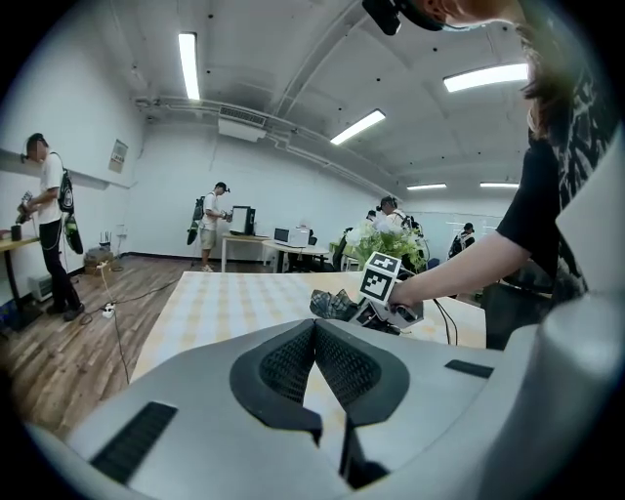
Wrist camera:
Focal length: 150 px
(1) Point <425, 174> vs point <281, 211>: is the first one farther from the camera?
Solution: yep
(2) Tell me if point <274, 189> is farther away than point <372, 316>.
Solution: yep
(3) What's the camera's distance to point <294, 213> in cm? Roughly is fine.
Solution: 456
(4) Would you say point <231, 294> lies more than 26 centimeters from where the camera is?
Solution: yep
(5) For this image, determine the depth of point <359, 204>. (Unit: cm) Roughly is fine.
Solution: 582
